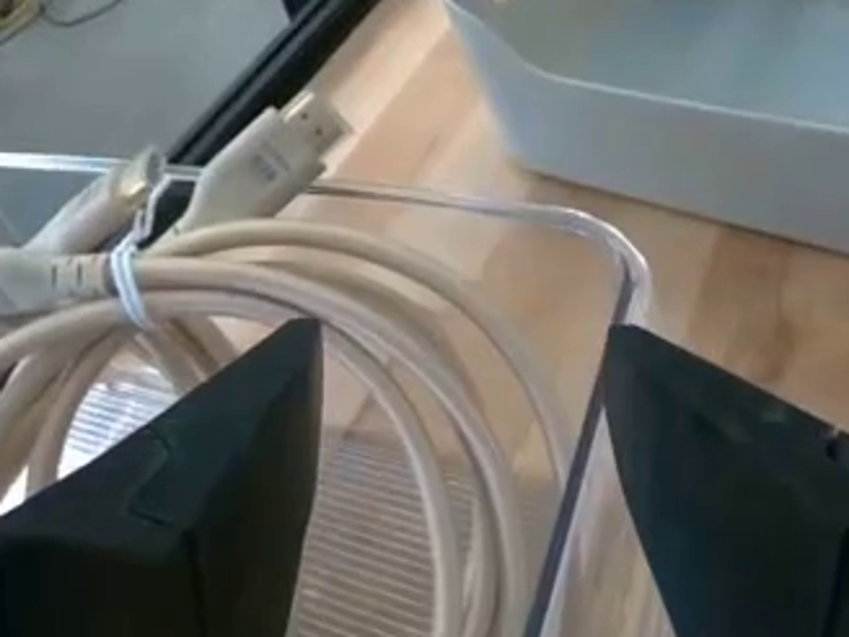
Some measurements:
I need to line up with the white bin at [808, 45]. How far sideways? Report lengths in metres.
right: 0.157
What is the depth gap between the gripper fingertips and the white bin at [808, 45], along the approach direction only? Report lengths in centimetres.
23.9
